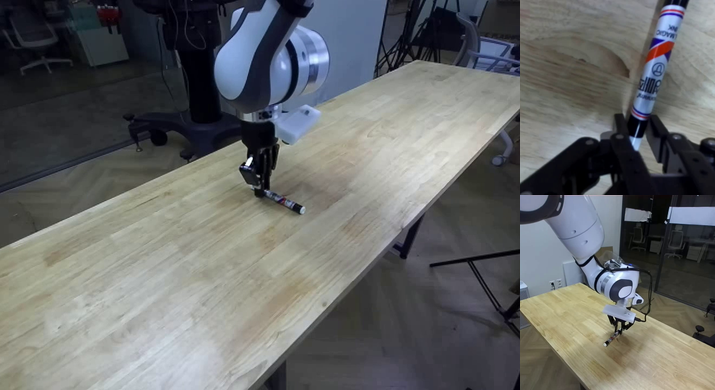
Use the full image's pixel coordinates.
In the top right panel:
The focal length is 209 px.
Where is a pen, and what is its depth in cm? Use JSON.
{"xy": [655, 63], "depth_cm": 14.5}
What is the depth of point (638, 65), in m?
0.158
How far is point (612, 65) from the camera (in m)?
0.156
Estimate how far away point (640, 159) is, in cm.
9.8
